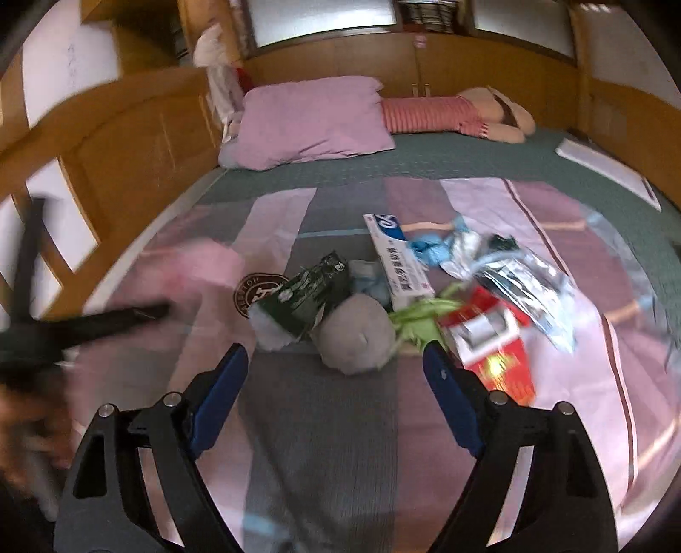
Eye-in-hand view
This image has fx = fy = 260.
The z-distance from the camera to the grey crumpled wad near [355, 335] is 0.205 metres.
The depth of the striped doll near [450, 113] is 0.774 metres.
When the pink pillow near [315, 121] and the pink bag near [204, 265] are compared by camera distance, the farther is the pink pillow.
